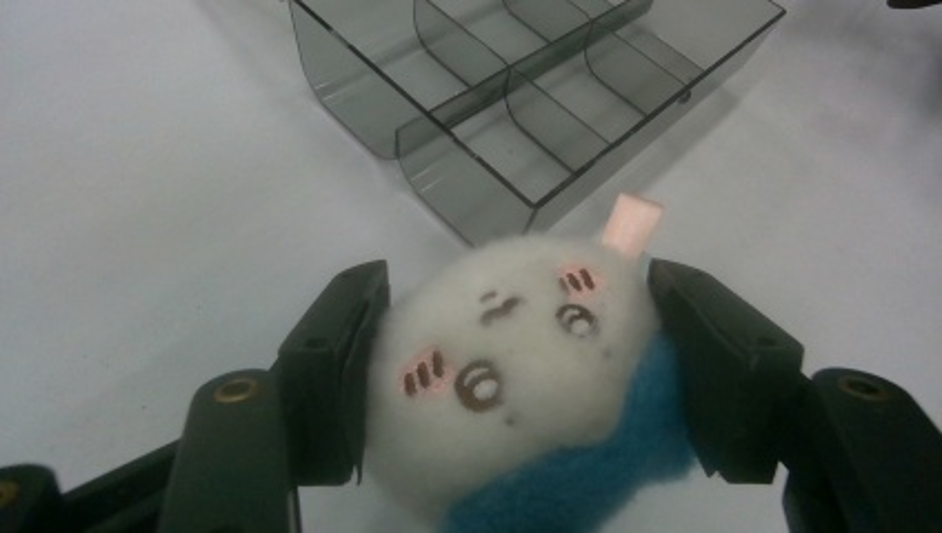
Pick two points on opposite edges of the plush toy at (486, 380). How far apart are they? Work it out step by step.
Physical span ≈ 5.3 cm
Endpoints: (369, 397), (672, 355)
Span in pixels = sqrt((672 - 369)^2 + (397 - 355)^2) = 306 px
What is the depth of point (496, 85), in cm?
20.1
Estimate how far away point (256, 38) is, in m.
0.220
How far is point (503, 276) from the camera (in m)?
0.087
